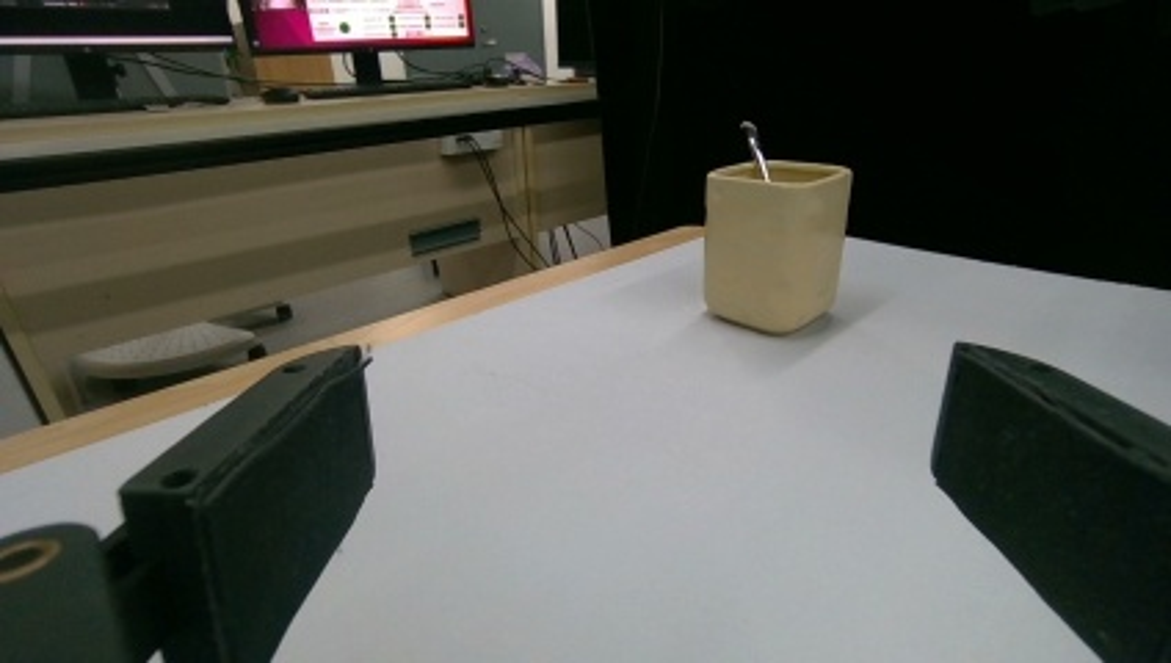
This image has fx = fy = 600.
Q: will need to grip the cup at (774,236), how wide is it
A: 9.7 cm
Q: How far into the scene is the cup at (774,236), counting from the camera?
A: 40.0 cm
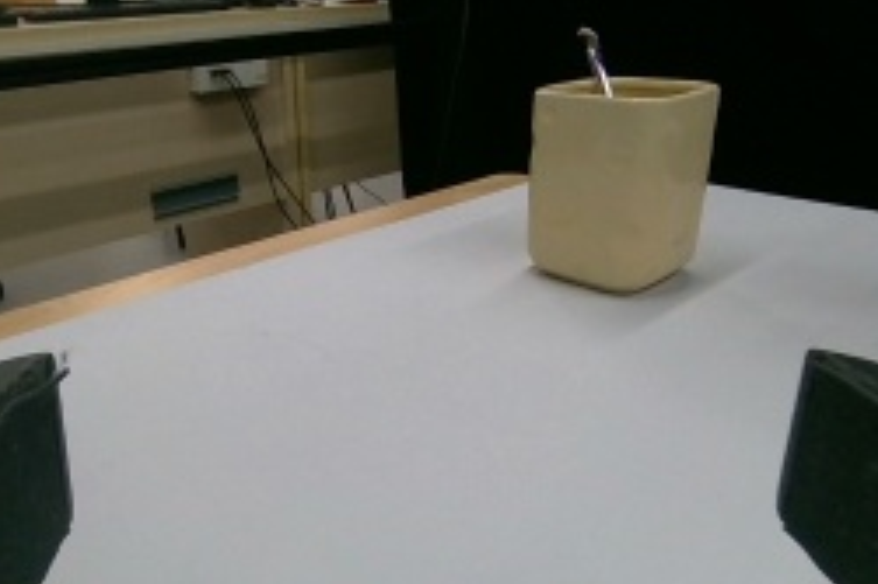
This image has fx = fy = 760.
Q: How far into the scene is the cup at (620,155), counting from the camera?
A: 40.0 cm
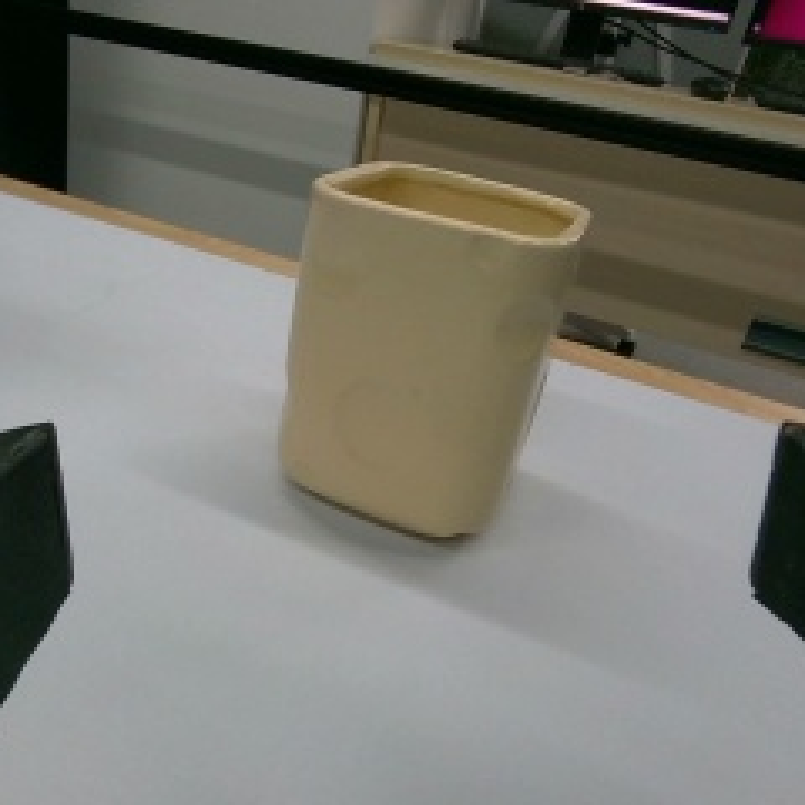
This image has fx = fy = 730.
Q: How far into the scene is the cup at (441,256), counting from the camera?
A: 20.3 cm
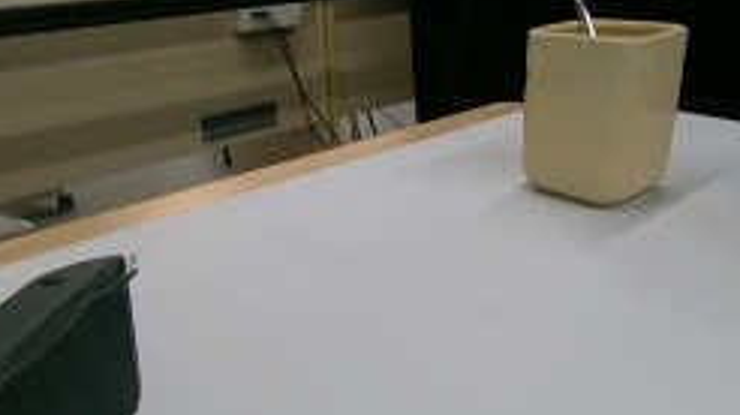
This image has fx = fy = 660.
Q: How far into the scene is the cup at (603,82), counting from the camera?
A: 39.8 cm
